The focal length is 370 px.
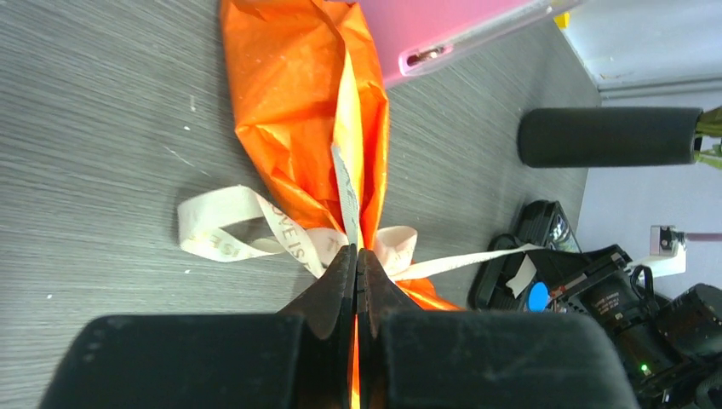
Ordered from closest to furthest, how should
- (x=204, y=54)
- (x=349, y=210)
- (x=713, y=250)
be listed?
(x=349, y=210), (x=204, y=54), (x=713, y=250)

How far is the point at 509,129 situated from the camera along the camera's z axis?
1.865 feet

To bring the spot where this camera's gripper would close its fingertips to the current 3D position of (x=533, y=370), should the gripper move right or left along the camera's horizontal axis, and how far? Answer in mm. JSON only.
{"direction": "right", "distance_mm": 18}

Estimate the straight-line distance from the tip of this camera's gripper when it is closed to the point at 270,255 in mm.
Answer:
179

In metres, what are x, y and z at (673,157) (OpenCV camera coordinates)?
(0.399, -0.062, 0.465)

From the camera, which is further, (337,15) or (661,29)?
(661,29)

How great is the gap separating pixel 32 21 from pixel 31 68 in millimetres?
24

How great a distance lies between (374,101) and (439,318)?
0.250 metres

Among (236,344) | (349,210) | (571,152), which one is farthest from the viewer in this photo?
(571,152)

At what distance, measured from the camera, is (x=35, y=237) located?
0.677 feet

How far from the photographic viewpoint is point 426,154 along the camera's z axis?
1.434 feet

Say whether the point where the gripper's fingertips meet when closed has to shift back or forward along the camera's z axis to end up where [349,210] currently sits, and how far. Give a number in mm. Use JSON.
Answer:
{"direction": "forward", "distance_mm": 27}

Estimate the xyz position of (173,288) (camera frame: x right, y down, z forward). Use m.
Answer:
(-0.134, 0.059, 0.261)

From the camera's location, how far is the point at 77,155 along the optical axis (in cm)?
21.5

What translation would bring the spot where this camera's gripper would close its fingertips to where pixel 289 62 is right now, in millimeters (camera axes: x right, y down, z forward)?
(-42, -109, 83)

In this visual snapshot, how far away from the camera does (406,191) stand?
42.0cm

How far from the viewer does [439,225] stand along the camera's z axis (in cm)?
47.2

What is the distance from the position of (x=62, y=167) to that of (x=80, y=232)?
0.039 meters

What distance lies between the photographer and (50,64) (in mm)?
202

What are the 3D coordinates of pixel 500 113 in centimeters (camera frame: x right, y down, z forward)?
(20.7, -13.6, 54.4)

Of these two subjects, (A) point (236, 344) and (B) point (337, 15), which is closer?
(A) point (236, 344)

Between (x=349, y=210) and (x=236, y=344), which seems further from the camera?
(x=349, y=210)

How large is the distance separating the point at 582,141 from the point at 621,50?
34.6 cm

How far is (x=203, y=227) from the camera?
0.813 ft

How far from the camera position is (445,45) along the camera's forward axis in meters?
0.280

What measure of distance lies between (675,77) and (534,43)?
41.0 centimetres

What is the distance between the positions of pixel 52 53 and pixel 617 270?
55.7 cm
